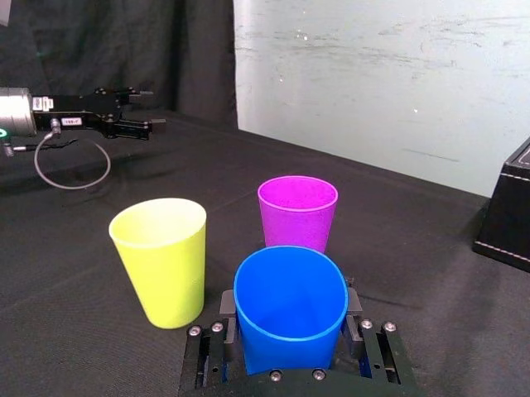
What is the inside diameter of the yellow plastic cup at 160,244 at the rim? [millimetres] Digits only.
60
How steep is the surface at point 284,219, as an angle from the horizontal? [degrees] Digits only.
85
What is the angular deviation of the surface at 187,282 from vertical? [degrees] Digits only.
7
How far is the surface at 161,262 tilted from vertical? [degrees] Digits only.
7
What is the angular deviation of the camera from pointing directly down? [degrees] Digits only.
63
